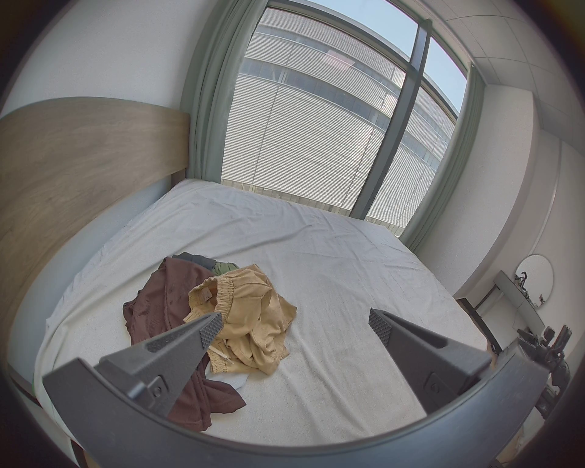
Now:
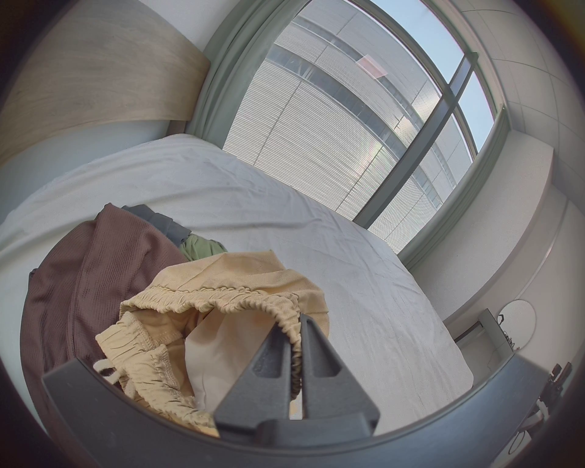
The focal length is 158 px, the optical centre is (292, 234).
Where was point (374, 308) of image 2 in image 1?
[358, 289]
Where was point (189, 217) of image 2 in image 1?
[211, 250]
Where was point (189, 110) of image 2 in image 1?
[185, 158]
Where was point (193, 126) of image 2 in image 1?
[192, 169]
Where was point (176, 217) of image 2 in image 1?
[204, 253]
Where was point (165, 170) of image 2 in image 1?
[185, 219]
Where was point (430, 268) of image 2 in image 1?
[435, 241]
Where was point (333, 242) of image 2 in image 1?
[322, 242]
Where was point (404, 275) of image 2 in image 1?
[402, 255]
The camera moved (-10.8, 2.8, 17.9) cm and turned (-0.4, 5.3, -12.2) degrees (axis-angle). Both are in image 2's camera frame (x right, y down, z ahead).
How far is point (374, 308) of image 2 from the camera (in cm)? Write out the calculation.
In image 1: (358, 289)
Lens distortion: too large to triangulate
Depth ≈ 45.3 cm
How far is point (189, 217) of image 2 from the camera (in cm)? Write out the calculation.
In image 1: (211, 250)
Lens distortion: too large to triangulate
Depth ≈ 32.3 cm
